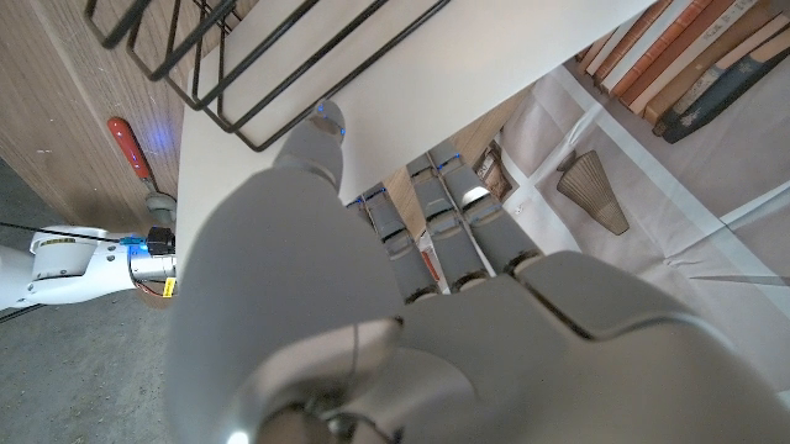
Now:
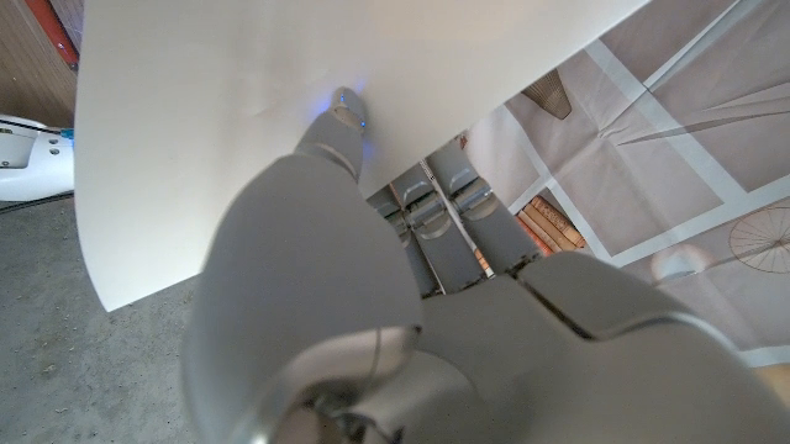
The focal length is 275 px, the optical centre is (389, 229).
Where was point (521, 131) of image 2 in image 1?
[569, 235]
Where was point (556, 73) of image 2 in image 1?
[607, 186]
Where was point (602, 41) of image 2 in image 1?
[663, 165]
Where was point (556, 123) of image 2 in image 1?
[610, 238]
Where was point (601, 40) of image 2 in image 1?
[661, 163]
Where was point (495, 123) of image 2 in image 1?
[539, 222]
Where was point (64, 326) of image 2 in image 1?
[99, 394]
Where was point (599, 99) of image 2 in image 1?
[663, 223]
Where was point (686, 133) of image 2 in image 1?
[785, 286]
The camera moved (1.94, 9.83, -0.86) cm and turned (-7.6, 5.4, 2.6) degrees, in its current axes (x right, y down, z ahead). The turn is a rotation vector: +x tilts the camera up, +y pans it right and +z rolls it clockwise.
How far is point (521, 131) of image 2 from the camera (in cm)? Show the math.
In image 1: (569, 235)
Lens distortion: small, but non-square pixels can throw off triangulation
Estimated depth: about 49.5 cm
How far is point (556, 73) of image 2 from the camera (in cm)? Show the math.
In image 1: (607, 186)
Lens distortion: small, but non-square pixels can throw off triangulation
Estimated depth: about 42.8 cm
